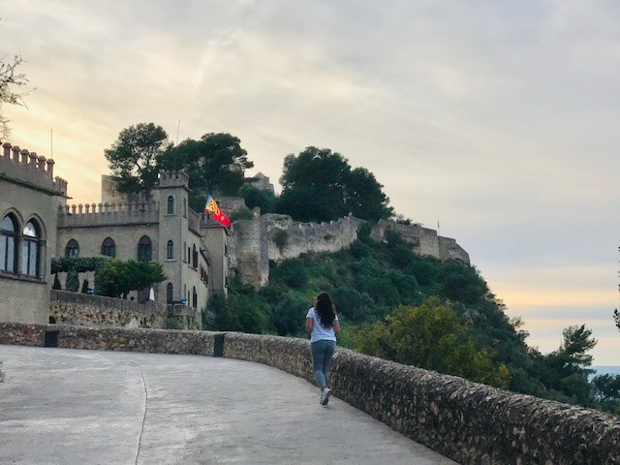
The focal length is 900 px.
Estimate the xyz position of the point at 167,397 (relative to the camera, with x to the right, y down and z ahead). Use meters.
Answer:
(-2.22, 2.56, 14.02)

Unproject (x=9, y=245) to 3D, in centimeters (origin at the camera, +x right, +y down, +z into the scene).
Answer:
(-1108, 48, 3325)

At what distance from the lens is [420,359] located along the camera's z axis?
47562 millimetres

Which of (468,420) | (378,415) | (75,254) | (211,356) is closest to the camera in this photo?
(468,420)

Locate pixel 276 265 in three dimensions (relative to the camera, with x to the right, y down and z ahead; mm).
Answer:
(-2919, 2919, 78875)

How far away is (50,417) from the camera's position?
38.7 ft

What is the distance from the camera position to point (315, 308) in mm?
12883

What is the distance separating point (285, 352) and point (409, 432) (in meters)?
8.69

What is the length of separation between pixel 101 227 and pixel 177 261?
18.6 feet

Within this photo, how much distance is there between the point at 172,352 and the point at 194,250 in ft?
110

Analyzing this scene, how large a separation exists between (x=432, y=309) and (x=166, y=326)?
15117 mm

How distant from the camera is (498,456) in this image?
7820 millimetres

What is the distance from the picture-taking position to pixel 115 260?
50156 millimetres

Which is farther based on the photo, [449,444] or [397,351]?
[397,351]

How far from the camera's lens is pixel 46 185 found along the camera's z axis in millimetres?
35375

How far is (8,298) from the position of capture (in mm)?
32906

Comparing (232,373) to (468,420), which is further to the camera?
(232,373)

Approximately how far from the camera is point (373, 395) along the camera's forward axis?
11.9 meters

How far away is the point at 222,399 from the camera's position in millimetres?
13750

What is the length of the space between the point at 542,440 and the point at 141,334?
66.8 feet

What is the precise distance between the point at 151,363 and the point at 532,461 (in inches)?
588

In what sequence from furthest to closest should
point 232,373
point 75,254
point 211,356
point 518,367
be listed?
point 518,367 → point 75,254 → point 211,356 → point 232,373

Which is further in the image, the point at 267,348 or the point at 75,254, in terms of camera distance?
the point at 75,254
